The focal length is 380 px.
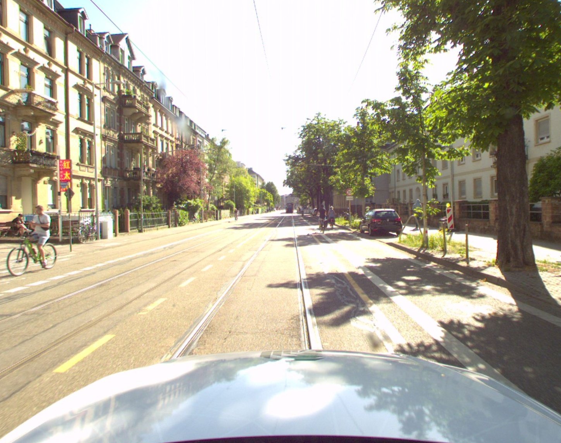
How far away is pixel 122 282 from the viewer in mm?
8019

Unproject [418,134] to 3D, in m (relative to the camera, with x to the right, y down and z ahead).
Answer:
(4.89, -3.07, 13.21)

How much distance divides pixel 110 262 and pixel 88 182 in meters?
23.8

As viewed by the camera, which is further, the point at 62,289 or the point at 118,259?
the point at 118,259

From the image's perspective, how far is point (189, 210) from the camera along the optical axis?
134 ft

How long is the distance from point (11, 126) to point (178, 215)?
601 inches

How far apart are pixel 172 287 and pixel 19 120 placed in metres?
22.9

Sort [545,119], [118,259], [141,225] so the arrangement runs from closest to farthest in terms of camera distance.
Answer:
1. [118,259]
2. [545,119]
3. [141,225]

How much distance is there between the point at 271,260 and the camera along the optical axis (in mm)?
10811

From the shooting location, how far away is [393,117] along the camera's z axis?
13.0 metres

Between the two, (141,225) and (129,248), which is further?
(141,225)

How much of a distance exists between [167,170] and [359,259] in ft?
121

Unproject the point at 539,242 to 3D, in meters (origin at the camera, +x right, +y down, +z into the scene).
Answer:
(8.81, 0.70, 12.70)

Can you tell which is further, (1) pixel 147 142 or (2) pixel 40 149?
(1) pixel 147 142

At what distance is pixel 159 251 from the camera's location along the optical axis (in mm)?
13551

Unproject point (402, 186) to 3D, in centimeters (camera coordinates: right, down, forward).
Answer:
(1656, -483, 5083)

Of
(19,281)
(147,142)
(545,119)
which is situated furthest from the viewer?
(147,142)

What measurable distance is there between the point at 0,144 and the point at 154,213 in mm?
11546

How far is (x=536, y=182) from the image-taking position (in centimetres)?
1687

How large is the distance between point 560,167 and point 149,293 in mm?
16464

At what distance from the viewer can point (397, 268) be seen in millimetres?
9108

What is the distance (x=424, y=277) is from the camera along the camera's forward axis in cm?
788

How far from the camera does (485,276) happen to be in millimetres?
7797
